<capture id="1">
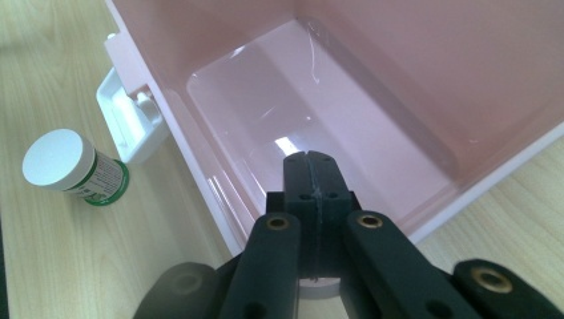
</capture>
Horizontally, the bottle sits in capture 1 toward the left.
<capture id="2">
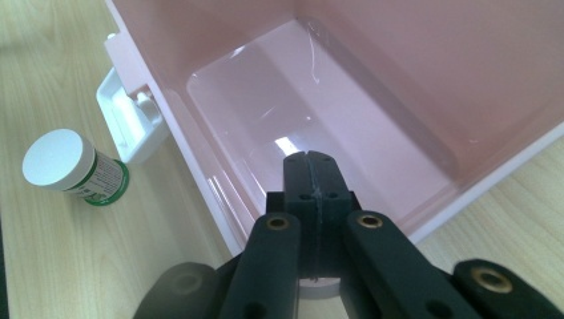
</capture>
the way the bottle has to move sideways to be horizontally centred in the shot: right.
